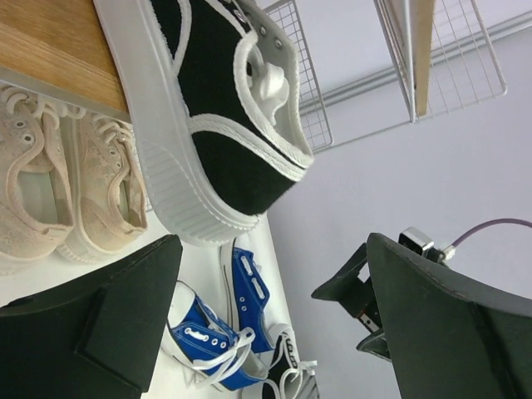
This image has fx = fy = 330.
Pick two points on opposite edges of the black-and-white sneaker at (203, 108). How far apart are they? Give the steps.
Physical size ≈ 10.2 cm
Endpoints: (135, 128), (298, 82)
Size in the image = √((298 − 135)² + (128 − 82)²) = 169 px
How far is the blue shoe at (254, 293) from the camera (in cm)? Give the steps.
Physical size ≈ 8.0 cm
Endpoints: (229, 297), (268, 292)
Size in the image = √((268 − 229)² + (297 − 292)²) = 39 px
Distance from the camera = focal length × physical size / size in the image = 330 × 8.0 / 39 = 67.7 cm
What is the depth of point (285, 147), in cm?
17.3
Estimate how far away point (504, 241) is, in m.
0.742
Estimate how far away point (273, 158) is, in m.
0.170
